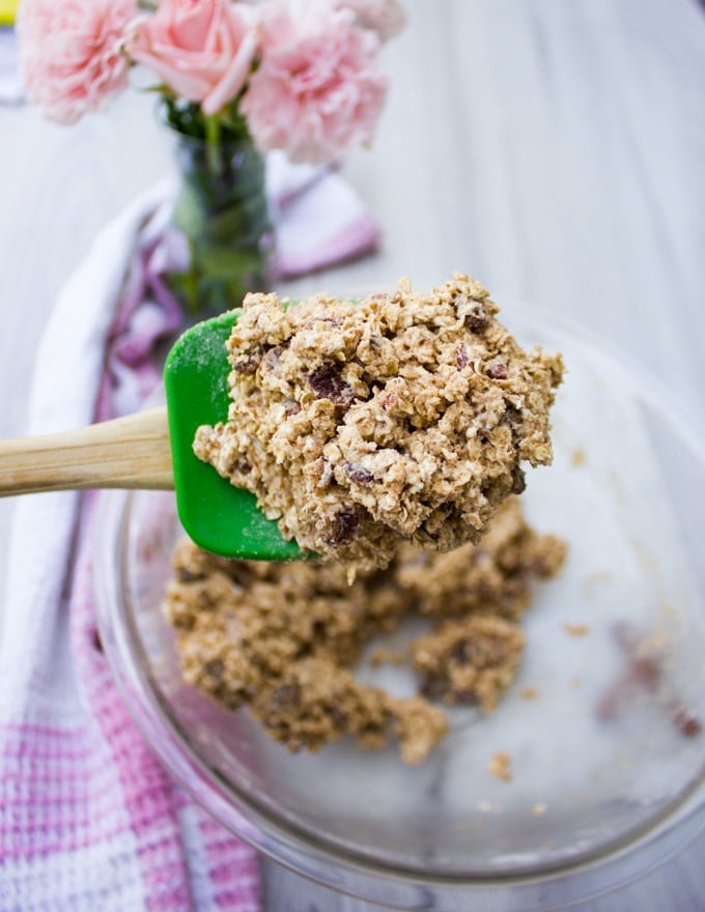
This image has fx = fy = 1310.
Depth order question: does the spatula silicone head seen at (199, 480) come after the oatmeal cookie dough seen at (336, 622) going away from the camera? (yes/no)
no
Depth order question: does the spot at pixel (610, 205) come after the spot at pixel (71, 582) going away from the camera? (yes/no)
yes
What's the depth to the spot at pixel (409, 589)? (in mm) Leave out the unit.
430
